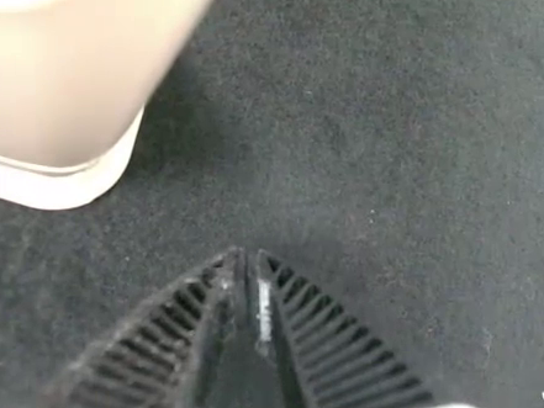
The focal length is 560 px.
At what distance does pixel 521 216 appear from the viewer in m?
0.171

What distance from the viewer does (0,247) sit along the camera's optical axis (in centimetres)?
12.2

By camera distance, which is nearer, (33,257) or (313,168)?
(33,257)

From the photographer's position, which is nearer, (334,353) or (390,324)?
(334,353)

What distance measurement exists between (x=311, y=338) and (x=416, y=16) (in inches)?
4.43

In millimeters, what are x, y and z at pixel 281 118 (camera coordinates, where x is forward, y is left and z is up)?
(148, -3, 23)

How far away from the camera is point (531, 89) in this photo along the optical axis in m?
0.179

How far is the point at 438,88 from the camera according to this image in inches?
6.58

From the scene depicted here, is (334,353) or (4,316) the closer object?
(334,353)

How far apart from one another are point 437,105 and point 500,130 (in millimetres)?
23

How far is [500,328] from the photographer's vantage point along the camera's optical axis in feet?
0.535

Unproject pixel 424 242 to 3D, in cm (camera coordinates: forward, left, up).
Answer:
(15.9, -4.3, -1.1)

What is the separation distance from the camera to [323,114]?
15.3cm

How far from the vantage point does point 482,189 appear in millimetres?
168

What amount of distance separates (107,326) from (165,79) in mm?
60

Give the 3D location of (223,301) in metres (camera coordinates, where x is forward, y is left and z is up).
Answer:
(0.110, 0.009, -0.019)

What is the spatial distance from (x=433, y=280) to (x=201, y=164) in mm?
73

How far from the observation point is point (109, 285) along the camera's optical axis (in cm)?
12.8

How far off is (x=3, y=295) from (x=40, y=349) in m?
0.014

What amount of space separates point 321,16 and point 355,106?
0.028m

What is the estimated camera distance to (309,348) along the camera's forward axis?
3.82 inches

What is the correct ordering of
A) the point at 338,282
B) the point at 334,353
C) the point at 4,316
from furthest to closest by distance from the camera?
the point at 338,282 → the point at 4,316 → the point at 334,353

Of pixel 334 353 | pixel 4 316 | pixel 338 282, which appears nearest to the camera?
pixel 334 353
